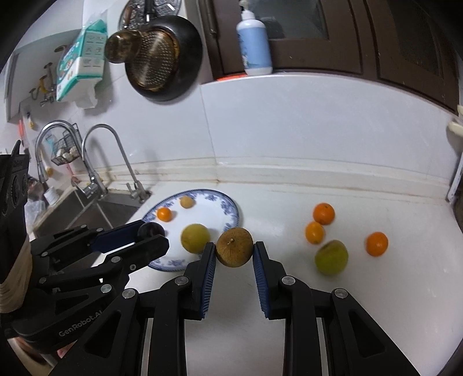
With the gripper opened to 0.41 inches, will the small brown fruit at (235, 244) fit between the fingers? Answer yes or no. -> no
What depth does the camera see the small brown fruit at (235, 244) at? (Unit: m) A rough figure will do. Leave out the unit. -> 0.11
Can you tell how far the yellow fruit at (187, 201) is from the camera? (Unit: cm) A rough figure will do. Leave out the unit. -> 38
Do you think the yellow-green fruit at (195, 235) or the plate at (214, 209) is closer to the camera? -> yellow-green fruit
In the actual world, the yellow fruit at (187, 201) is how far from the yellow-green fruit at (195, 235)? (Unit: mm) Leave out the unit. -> 131
